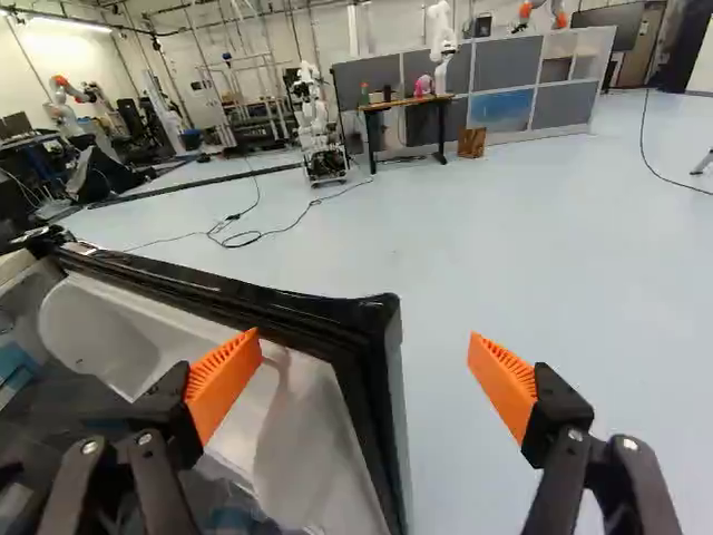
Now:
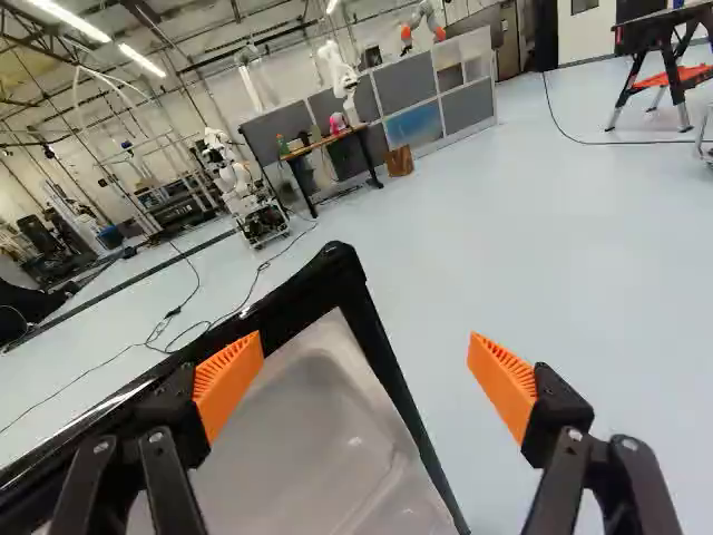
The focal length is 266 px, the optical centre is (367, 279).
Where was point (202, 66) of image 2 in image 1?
out of view
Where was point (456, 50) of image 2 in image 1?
[572, 42]
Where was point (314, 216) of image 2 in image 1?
[373, 172]
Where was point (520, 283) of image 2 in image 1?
[528, 279]
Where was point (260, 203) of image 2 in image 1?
[328, 145]
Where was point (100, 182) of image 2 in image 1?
[193, 85]
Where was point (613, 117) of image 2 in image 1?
[703, 162]
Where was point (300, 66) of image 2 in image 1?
[408, 16]
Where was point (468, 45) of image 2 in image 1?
[586, 40]
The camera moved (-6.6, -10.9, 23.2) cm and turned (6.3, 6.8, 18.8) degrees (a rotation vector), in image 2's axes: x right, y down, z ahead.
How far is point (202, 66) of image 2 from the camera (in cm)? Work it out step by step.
Match in image 1: out of view, so can't triangulate
Depth by eye: about 578.4 cm
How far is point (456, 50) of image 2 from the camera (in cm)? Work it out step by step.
Match in image 1: (572, 42)
Lens distortion: too large to triangulate
Depth by eye: about 335.0 cm
